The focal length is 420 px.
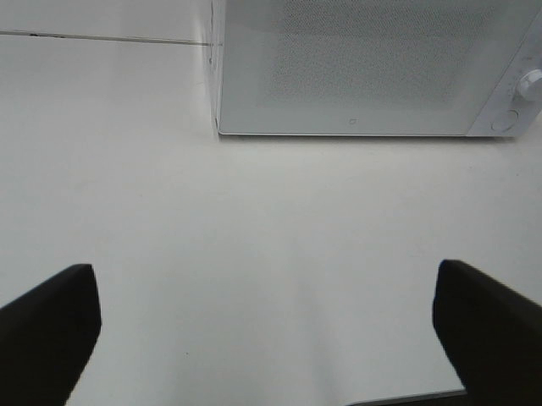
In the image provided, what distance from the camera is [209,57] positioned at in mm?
652

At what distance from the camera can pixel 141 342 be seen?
0.359 metres

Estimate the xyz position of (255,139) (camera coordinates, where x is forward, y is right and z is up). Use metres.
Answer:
(0.557, -0.019, 0.061)

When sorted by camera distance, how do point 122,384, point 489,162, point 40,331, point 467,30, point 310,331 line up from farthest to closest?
point 489,162 → point 467,30 → point 310,331 → point 122,384 → point 40,331

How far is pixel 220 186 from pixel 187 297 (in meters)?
0.146

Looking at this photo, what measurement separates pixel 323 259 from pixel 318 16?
252 mm

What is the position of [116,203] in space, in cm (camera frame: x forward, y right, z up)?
(45.8, -16.7, -2.1)

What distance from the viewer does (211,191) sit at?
0.485 metres

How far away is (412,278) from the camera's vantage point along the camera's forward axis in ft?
1.422

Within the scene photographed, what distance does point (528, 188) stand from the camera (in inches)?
21.66

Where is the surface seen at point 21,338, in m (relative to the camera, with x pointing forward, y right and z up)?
(0.085, -0.050, -0.031)

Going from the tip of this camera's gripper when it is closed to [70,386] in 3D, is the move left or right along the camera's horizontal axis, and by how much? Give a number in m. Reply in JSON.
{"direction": "left", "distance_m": 0.050}

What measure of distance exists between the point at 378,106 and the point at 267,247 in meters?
0.234

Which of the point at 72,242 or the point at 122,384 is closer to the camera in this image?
the point at 122,384

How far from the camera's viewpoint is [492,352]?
9.6 cm

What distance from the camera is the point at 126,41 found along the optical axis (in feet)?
2.263

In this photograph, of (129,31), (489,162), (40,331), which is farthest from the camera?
(129,31)

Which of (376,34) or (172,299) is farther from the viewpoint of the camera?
(376,34)

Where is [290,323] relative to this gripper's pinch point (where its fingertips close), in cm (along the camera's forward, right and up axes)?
(26.4, 1.9, -9.6)

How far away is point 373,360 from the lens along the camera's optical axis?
0.370m

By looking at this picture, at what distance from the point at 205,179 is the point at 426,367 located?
0.984ft

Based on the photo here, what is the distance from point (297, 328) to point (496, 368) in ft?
0.995

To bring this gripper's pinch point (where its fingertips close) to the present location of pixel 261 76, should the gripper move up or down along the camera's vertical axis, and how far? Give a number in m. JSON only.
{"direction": "up", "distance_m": 0.155}

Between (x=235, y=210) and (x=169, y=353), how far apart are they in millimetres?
168

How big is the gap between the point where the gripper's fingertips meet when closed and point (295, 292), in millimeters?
297

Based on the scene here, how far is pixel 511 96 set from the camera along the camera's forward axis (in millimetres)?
542

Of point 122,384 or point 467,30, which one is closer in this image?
point 122,384
